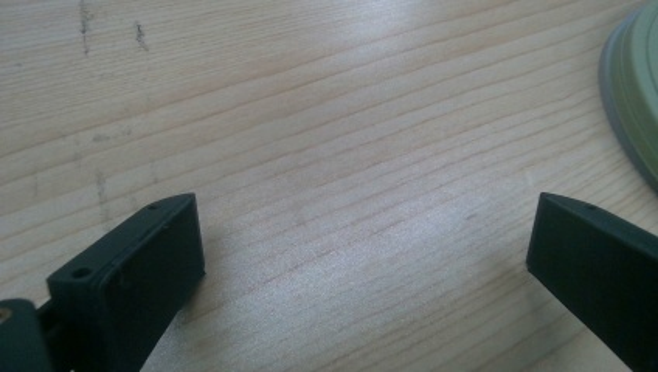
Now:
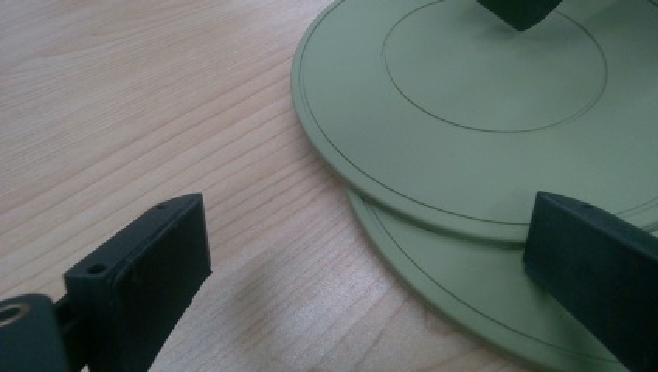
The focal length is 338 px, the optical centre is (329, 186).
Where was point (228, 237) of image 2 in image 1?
[498, 159]
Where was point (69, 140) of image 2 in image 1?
[297, 24]
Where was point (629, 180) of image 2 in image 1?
out of view
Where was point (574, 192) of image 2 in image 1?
out of view
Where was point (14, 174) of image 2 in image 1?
[245, 45]
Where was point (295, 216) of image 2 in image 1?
[564, 153]
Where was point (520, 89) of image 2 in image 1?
out of view
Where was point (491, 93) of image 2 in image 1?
out of view
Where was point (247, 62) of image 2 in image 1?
out of view
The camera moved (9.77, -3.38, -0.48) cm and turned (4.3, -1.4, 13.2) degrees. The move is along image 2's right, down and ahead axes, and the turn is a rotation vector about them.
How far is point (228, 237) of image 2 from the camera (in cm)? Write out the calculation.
Same point in image 1: (498, 159)
Lens distortion: small
Without the rotation = (498, 159) rotated by (-4.3, 1.4, -13.2) degrees = (499, 145)
Parallax in x = 499 − 228 = 271 px
Pixels from centre = 499 − 329 = 170 px
Depth = (focal length × move right − pixels from centre × move ahead) / parallax = (338 × 9.77 − 170 × (-0.48)) / 271 = (3302.26 − (-81.6)) / 271 = 3383.86 / 271 = 12.5 cm
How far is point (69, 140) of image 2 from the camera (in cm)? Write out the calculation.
Same point in image 1: (297, 24)
Lens distortion: small
Without the rotation = (297, 24) rotated by (-4.3, 1.4, -13.2) degrees = (274, 65)
Parallax in x = 274 − 69 = 205 px
Pixels from centre = 274 − 329 = -55 px
Depth = (focal length × move right − pixels from centre × move ahead) / parallax = (338 × 9.77 − (-55) × (-0.48)) / 205 = (3302.26 − 26.4) / 205 = 3275.86 / 205 = 16.0 cm
